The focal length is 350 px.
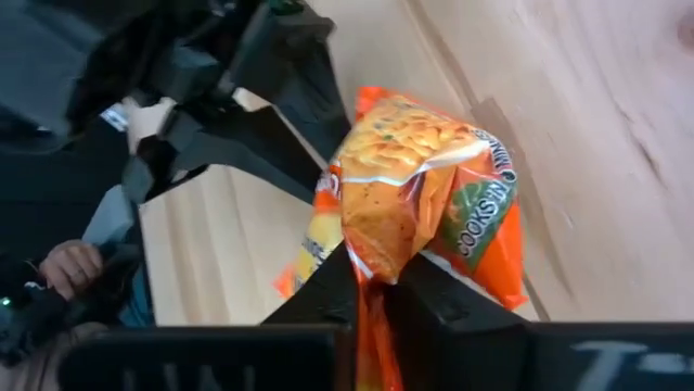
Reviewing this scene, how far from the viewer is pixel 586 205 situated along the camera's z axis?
0.129 metres

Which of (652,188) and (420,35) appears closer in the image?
(652,188)

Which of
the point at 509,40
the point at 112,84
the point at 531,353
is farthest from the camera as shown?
the point at 509,40

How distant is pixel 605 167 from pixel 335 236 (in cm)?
10.0

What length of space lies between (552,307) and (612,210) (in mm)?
42

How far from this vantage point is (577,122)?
0.131 metres

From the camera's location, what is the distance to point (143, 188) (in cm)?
18.3

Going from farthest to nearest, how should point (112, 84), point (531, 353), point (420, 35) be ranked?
point (420, 35), point (112, 84), point (531, 353)

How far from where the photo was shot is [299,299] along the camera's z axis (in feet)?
0.220

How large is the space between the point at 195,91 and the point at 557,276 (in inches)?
6.59

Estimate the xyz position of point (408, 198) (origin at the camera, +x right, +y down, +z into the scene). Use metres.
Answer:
(0.016, 0.001, 0.088)

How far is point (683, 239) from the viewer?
112 millimetres

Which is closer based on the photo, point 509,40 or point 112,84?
point 112,84

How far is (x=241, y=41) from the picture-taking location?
142mm

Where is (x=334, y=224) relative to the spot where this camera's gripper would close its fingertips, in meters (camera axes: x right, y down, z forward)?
(-0.014, -0.009, 0.007)

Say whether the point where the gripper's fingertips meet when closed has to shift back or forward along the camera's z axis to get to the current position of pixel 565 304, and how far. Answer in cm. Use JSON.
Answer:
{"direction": "forward", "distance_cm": 2.3}

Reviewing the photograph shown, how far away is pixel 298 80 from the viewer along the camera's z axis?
144mm

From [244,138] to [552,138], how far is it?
131mm

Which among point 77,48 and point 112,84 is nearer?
point 77,48

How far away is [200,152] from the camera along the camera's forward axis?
0.544 ft

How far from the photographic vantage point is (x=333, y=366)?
0.122ft

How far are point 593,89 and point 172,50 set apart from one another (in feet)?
0.528

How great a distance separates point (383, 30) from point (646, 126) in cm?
12.7

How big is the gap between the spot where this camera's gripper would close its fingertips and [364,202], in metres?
0.027

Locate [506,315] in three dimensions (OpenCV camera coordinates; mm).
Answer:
(28, 21, 62)

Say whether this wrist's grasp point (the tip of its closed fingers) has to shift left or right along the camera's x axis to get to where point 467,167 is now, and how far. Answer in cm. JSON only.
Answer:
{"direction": "right", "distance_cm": 2.3}

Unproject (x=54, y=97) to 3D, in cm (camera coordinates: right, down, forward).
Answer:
(-9.0, -3.0, 10.9)
